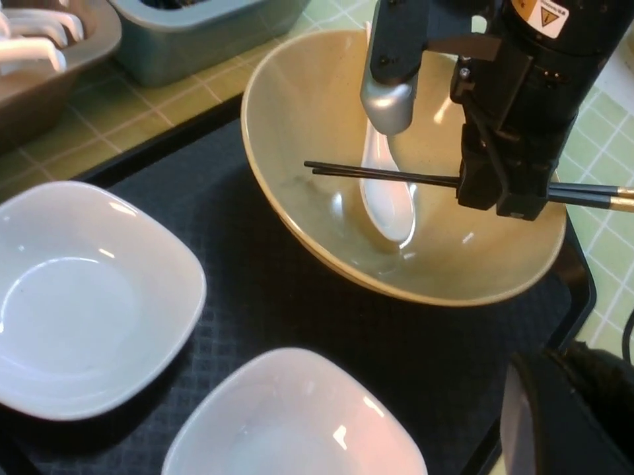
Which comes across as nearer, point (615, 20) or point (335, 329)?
point (615, 20)

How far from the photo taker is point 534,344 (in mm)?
431

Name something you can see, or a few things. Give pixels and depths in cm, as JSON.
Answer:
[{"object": "chopsticks", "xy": [373, 173], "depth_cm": 41.8}, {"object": "tan bowl", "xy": [300, 132], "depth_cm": 43.0}, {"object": "white spoon", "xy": [386, 204], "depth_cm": 43.9}]

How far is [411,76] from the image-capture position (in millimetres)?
267

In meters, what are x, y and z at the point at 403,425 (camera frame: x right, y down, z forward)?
(0.053, 0.116, 0.365)

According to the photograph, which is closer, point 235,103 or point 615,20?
point 615,20

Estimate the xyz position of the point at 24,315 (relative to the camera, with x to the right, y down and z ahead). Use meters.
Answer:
(-0.159, 0.043, 0.332)

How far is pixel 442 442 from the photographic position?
1.198ft

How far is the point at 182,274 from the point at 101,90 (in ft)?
0.605

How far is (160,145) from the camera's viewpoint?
0.424 m

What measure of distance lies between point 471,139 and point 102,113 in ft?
0.874

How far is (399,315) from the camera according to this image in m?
0.410

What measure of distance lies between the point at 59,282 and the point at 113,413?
0.083 metres

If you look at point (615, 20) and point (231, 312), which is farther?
point (231, 312)

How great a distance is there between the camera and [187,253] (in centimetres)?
35.6

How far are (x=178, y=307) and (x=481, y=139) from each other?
193 millimetres

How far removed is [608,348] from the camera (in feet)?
1.487

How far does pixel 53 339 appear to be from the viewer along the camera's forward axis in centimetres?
33.1
